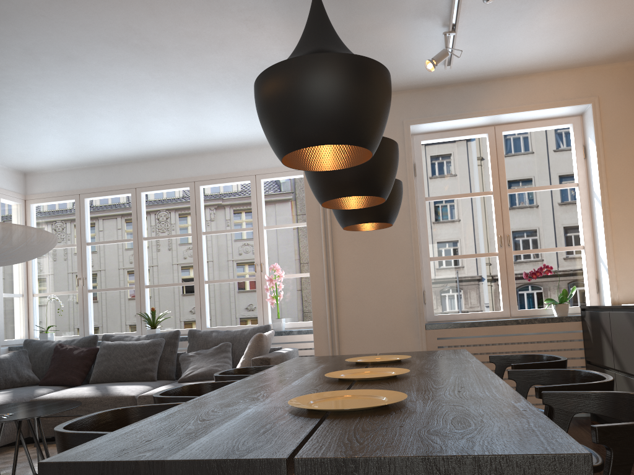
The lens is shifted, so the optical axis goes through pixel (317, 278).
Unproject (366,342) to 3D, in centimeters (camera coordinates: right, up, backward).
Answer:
(41, -54, -459)

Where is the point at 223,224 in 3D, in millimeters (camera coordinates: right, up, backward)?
(-10703, 6217, -62474)

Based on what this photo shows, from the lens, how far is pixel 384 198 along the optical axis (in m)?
2.26

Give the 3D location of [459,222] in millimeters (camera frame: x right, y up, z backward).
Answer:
(14000, 5490, -53943)

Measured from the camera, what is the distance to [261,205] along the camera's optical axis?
5801 mm

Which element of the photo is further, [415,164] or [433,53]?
[415,164]

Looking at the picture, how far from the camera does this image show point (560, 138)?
160 feet

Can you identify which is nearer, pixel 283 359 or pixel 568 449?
pixel 568 449

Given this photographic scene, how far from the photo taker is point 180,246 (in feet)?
208

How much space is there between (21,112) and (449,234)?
52059 mm

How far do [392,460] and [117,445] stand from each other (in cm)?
65

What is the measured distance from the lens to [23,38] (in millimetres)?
3424

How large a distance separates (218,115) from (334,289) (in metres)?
1.89

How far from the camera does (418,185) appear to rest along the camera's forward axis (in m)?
4.81

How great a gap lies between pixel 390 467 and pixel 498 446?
8.4 inches

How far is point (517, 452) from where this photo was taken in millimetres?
994

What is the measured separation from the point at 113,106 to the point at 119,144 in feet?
3.33

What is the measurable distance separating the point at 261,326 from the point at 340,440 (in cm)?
403

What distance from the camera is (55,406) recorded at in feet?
11.4

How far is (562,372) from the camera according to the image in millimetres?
2198

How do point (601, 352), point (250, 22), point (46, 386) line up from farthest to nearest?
point (46, 386) > point (601, 352) > point (250, 22)

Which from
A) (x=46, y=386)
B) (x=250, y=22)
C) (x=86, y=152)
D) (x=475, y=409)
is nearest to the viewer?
(x=475, y=409)

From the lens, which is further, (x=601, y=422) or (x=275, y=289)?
(x=275, y=289)
